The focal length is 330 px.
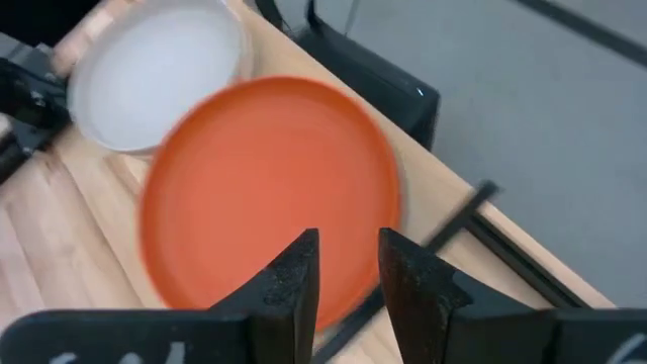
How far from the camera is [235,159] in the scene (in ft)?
0.926

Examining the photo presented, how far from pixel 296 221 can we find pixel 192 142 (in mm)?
118

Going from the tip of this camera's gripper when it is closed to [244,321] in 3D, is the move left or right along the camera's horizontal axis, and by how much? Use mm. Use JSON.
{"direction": "left", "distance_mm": 19}

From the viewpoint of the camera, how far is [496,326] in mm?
47

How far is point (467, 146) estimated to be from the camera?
1.165 meters

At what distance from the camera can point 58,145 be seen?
2.006 ft

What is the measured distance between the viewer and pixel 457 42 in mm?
1304

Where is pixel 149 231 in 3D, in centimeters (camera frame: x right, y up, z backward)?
(-13.7, -3.8, -25.8)

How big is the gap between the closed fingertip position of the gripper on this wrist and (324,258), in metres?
0.131

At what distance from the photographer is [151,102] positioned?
365 mm

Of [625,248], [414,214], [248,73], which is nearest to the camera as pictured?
[414,214]

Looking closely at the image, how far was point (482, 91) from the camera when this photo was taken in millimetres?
1214

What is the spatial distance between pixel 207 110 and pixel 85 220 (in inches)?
16.33

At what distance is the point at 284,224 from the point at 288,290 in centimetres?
18.9

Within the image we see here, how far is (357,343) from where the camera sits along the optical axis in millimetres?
380

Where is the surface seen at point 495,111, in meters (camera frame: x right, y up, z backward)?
(0.625, 0.256, -1.178)

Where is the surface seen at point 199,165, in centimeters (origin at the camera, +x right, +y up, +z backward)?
(-10.5, 1.5, -28.2)

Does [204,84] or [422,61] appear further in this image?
[422,61]

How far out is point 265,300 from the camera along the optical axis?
0.199 ft

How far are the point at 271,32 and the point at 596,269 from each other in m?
1.146

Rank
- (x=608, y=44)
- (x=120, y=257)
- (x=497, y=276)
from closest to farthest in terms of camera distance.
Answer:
(x=497, y=276)
(x=120, y=257)
(x=608, y=44)

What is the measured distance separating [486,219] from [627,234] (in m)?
0.946

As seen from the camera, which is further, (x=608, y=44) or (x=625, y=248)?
(x=608, y=44)

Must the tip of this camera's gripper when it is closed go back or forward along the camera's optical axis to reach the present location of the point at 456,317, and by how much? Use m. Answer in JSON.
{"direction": "back", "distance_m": 0.051}

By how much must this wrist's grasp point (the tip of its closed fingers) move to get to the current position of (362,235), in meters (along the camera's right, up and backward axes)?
(0.018, -0.019, -0.124)

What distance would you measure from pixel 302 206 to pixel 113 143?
210 millimetres

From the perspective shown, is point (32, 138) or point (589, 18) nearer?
point (32, 138)
